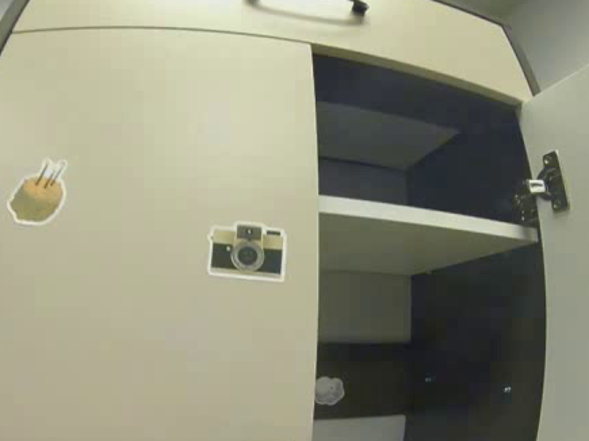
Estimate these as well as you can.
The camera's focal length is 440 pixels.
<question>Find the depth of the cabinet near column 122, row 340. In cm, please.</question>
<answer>The distance from the camera to the cabinet near column 122, row 340 is 23.6 centimetres.</answer>
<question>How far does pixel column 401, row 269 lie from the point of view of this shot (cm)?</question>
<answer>Measured from the camera, pixel column 401, row 269 is 56.5 centimetres away.</answer>
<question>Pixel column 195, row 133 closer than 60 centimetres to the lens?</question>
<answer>Yep.</answer>
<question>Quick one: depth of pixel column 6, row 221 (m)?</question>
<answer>In this image, the depth of pixel column 6, row 221 is roughly 0.238 metres.</answer>
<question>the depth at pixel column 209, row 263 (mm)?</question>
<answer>The z-distance from the camera to pixel column 209, row 263 is 265 millimetres.</answer>
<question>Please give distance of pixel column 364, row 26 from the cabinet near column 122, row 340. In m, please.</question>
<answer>A straight line from pixel column 364, row 26 to the cabinet near column 122, row 340 would be 0.367 metres long.</answer>
